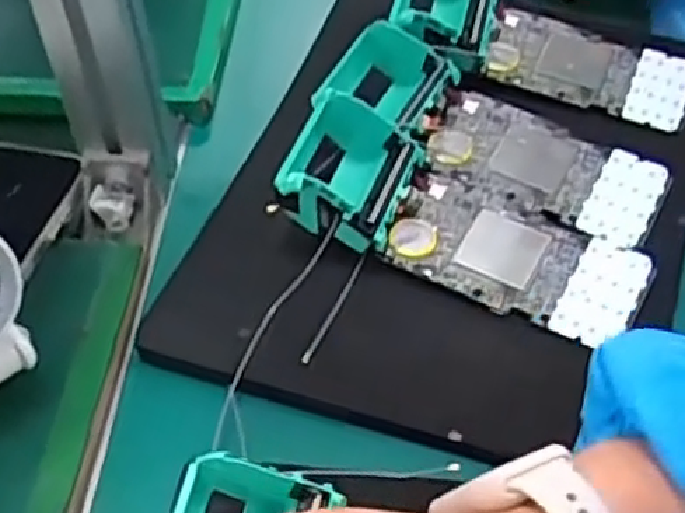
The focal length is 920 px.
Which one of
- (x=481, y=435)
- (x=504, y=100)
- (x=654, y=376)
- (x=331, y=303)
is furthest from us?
(x=504, y=100)

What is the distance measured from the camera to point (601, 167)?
51.4 centimetres

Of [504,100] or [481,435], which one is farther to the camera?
[504,100]

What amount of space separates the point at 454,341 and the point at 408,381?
0.116 ft

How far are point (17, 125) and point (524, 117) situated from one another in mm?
312

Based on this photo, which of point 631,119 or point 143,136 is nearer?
point 143,136

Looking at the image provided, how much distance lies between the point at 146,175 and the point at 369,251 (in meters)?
0.13

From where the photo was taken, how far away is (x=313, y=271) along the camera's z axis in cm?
47.0

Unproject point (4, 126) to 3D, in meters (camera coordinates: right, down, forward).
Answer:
(-0.211, -0.079, 0.600)

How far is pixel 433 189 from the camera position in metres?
0.50

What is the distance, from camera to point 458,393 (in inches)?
16.68

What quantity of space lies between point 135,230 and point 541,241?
0.21 m

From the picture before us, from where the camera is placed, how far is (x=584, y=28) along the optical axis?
0.61m

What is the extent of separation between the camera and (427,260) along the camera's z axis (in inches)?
18.54

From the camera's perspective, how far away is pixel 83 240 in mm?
497

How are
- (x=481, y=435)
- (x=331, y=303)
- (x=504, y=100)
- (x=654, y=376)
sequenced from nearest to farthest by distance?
(x=654, y=376), (x=481, y=435), (x=331, y=303), (x=504, y=100)

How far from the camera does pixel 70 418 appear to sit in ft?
1.43

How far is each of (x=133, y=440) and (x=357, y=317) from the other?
129 mm

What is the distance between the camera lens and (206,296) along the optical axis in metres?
0.47

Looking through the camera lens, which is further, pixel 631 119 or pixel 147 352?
pixel 631 119

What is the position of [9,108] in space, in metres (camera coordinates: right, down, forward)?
(-0.203, -0.088, 0.585)

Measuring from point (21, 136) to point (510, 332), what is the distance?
0.34 metres

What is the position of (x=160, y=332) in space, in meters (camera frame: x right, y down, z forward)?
(-0.088, 0.038, 0.450)
